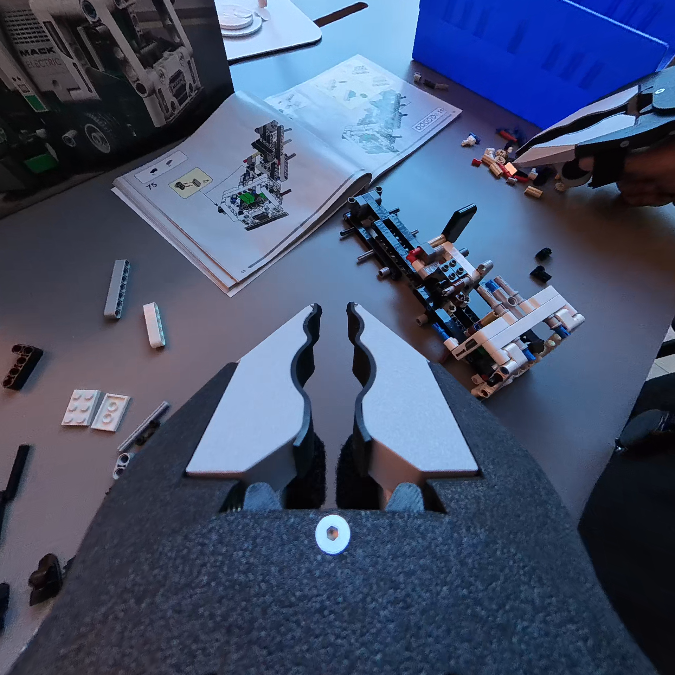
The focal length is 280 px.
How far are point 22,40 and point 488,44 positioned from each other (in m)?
0.45

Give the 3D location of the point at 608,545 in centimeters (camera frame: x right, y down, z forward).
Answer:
(17.8, 13.7, 18.7)

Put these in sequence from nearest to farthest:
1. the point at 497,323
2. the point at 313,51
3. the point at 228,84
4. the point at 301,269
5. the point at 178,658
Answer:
the point at 178,658 < the point at 497,323 < the point at 301,269 < the point at 228,84 < the point at 313,51

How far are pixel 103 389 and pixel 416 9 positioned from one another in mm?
713

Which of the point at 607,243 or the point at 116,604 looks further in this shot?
the point at 607,243

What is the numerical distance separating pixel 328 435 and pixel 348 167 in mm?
254

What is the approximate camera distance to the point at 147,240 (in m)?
0.26

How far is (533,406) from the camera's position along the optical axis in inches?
8.83

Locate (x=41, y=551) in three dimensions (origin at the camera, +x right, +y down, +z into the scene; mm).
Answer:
(-175, 127, 168)

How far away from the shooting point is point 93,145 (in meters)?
0.26

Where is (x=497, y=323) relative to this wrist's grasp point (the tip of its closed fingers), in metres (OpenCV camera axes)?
(0.100, 0.005, 0.025)

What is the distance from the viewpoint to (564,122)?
302 millimetres

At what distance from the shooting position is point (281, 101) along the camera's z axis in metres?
0.34

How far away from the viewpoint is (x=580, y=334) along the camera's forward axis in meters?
0.25

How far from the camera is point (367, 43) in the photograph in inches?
16.58

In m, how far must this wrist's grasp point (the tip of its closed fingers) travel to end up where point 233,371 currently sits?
0.07

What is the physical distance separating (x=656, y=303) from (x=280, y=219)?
37.0cm

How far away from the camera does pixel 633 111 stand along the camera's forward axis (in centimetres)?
27.5

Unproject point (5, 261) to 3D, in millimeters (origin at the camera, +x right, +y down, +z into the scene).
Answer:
(-281, -64, 239)

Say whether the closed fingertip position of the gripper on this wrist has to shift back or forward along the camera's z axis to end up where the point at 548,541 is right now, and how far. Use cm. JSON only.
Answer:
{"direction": "back", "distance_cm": 10.0}

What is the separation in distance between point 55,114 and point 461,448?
375mm

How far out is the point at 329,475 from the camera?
19.4cm

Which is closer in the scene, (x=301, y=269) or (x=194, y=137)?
(x=301, y=269)

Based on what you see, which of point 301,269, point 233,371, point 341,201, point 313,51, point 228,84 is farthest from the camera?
point 313,51

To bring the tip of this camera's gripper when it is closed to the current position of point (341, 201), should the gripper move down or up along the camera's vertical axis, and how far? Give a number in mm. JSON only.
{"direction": "up", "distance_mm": 122}

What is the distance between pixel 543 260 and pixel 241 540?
341mm

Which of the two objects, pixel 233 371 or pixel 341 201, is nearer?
pixel 233 371
